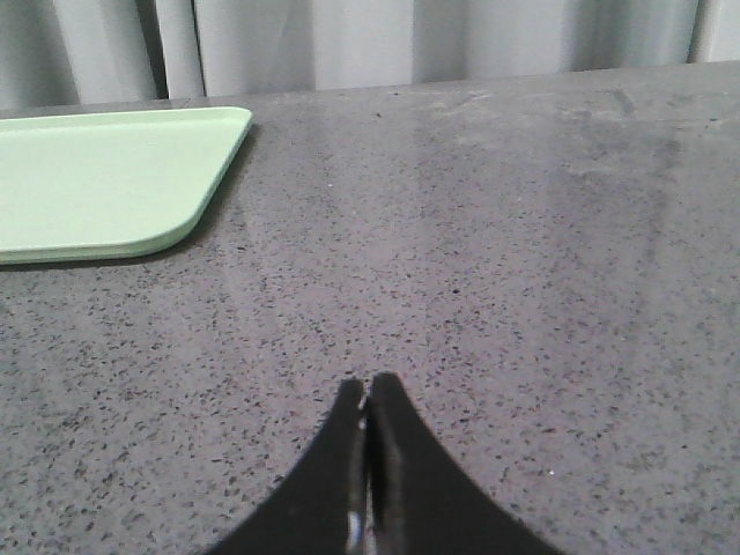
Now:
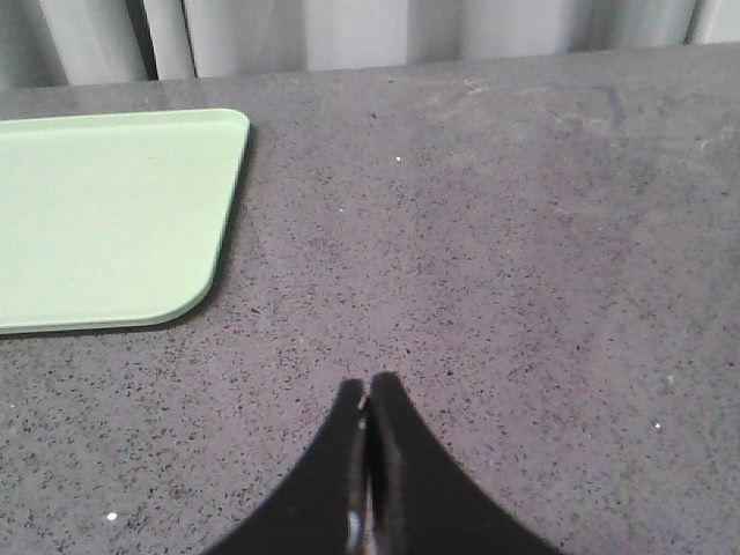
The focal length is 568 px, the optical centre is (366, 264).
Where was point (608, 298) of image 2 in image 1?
[633, 231]
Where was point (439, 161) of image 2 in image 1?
[444, 141]
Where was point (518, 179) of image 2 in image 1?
[527, 151]
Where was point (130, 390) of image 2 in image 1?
[92, 310]
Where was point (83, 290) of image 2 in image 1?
[59, 234]
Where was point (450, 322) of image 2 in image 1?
[456, 252]
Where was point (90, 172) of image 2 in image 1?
[87, 155]
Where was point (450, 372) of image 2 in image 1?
[456, 291]
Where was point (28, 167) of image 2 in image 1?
[25, 152]
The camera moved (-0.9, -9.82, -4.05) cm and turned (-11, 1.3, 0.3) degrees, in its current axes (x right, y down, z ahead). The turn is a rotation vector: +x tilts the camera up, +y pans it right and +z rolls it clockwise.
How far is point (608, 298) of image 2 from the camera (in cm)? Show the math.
Same point in image 1: (633, 231)
Lens distortion: small
With the camera's turn undone = (633, 231) rotated by (11, -1.3, -0.3) degrees = (625, 118)
Disparity in y = 118 - 298 = -180 px
Pixels from centre = 118 - 264 = -146 px
Depth = (focal length × move down - pixels from centre × move ahead) / disparity = (568 × (-9.82) - (-146) × (-4.05)) / (-180) = (-5577.76 - 591.3) / (-180) = -6169.06 / (-180) = 34.3 cm
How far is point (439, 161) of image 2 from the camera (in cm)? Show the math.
Same point in image 1: (444, 141)
Lens distortion: small
With the camera's turn undone = (444, 141) rotated by (11, -1.3, -0.3) degrees = (434, 20)
Disparity in y = 20 - 161 = -141 px
Pixels from centre = 20 - 264 = -244 px
Depth = (focal length × move down - pixels from centre × move ahead) / disparity = (568 × (-9.82) - (-244) × (-4.05)) / (-141) = (-5577.76 - 988.2) / (-141) = -6565.96 / (-141) = 46.6 cm
